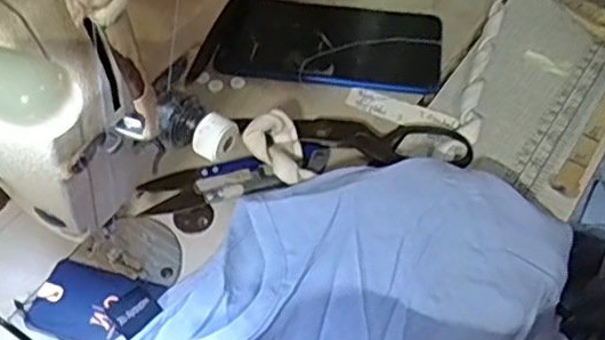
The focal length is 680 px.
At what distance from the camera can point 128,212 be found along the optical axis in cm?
41.2

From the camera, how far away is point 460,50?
0.49m

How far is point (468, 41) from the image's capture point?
498 millimetres

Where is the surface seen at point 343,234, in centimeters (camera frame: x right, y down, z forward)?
(2.3, 3.7, 38.4)

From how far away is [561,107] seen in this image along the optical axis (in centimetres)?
46.5

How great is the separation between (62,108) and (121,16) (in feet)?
0.13

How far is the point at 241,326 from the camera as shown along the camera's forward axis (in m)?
0.34

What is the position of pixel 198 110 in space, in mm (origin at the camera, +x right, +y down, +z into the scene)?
(-46, -26, 295)

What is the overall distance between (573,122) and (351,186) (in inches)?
6.59

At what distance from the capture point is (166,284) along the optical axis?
0.38 metres

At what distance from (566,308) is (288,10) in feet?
1.19

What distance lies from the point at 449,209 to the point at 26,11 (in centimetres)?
25.4

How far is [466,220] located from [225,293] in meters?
0.14

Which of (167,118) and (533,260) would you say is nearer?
(167,118)

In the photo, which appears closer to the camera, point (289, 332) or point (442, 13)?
point (289, 332)

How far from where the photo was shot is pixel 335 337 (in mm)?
358

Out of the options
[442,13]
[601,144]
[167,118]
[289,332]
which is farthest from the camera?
[442,13]

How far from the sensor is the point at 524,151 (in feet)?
1.46

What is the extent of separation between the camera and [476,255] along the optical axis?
0.38 meters

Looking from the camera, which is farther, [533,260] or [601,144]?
[601,144]

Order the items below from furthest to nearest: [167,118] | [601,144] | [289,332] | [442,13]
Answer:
[442,13] > [601,144] > [289,332] > [167,118]

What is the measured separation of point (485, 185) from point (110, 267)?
0.725 ft

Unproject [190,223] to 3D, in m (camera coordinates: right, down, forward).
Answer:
(-0.069, 0.032, 0.408)
